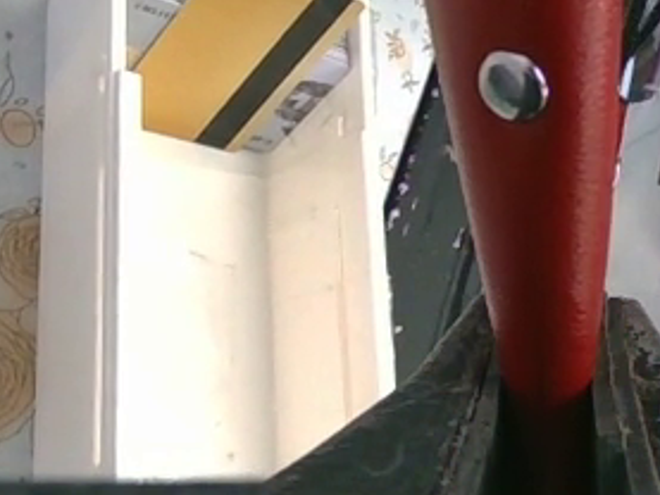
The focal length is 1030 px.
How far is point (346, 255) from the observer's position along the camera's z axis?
36.6 cm

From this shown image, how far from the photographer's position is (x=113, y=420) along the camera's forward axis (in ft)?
0.955

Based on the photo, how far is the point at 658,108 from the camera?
60.5cm

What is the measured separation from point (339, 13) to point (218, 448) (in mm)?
156

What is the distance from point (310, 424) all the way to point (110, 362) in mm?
95

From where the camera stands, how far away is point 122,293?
29.8cm

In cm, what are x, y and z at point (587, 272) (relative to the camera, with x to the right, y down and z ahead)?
(2.5, 0.3, 9.9)

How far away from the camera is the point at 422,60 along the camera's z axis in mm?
489

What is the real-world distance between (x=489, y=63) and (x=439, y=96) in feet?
1.329

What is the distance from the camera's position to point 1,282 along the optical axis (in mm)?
349

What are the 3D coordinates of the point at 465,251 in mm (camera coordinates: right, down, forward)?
(63, 2, 472)

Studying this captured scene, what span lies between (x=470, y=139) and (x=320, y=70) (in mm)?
289

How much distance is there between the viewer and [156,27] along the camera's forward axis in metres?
0.347

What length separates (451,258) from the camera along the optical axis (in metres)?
0.466

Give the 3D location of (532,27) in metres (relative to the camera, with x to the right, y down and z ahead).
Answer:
(0.017, -0.019, 0.086)

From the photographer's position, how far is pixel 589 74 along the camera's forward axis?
0.088 meters
